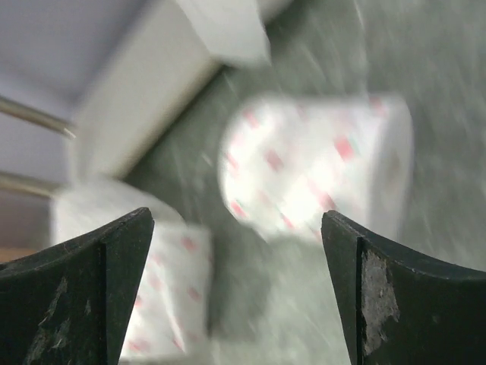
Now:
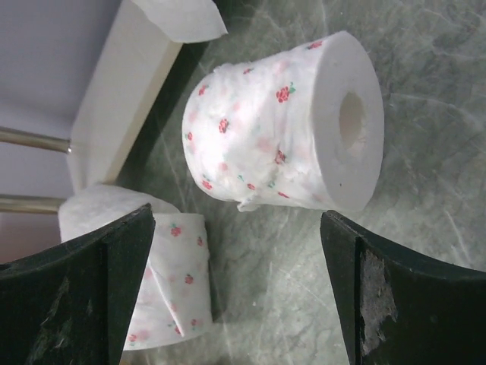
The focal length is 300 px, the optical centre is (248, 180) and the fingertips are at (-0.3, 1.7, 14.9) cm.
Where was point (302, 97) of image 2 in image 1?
[362, 154]
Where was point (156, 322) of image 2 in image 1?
[157, 333]
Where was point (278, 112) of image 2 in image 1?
[334, 161]
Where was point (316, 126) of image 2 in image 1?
[370, 183]
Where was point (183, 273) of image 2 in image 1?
[187, 285]
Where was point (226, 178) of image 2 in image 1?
[261, 207]
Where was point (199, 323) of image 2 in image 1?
[197, 338]
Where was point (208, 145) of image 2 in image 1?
[250, 172]
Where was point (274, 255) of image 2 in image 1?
[280, 284]
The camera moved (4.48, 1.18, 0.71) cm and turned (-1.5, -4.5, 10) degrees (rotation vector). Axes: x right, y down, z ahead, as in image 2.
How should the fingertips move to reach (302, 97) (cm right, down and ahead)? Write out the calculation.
In image 1: (362, 154)
Lens distortion: small
Without the rotation = (362, 154) rotated by (1.5, 4.5, -10) degrees = (383, 123)
Disparity in x = 383 - 302 = 81 px
Pixels from centre = 383 - 248 = 135 px
Depth = (focal length × move right - pixels from centre × move ahead) / disparity = (300 × 4.48 - 135 × 0.71) / 81 = (1344 - 95.85) / 81 = 1248.15 / 81 = 15.4 cm
Right of the camera = (x - centre x) × depth / focal length = (302 - 248) × 15.4 / 300 = 2.8 cm
Down from the camera = (y - centre y) × depth / focal length = (97 - 180) × 15.4 / 300 = -4.3 cm
Offset = (right, down, depth) - fingertips = (2.8, -4.3, 15.4) - (-0.3, 1.7, 14.9) = (3.1, -6.0, 0.5) cm
Between the fingers? no
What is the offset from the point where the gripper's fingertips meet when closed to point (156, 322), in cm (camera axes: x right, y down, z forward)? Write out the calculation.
In image 1: (157, 333)
Lens distortion: small
Without the rotation = (157, 333) rotated by (1.5, 4.5, -10) degrees = (209, 332)
Disparity in x = 209 - 156 = 53 px
Pixels from centre = 209 - 248 = -39 px
Depth = (focal length × move right - pixels from centre × move ahead) / disparity = (300 × 4.48 - (-39) × 0.71) / 53 = (1344 - (-27.69)) / 53 = 1371.69 / 53 = 25.9 cm
Right of the camera ≈ -8.0 cm
Down from the camera ≈ 12.4 cm
Offset = (right, down, depth) - fingertips = (-8.0, 12.4, 25.9) - (-0.3, 1.7, 14.9) = (-7.7, 10.7, 11.0) cm
Between the fingers? no
